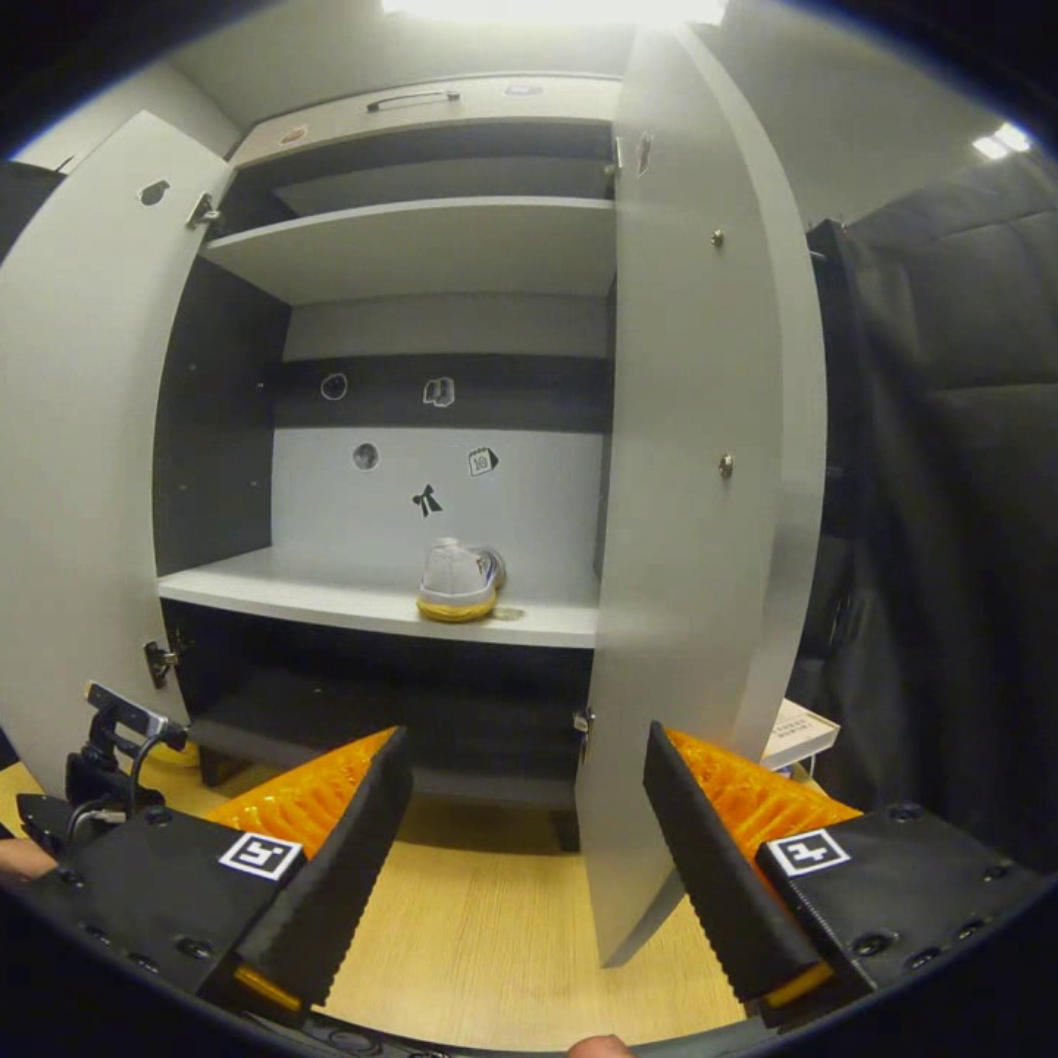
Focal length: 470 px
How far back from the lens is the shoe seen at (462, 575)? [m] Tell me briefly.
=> I'd estimate 0.382 meters.
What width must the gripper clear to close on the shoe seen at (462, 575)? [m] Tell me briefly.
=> Looks like 0.064 meters.
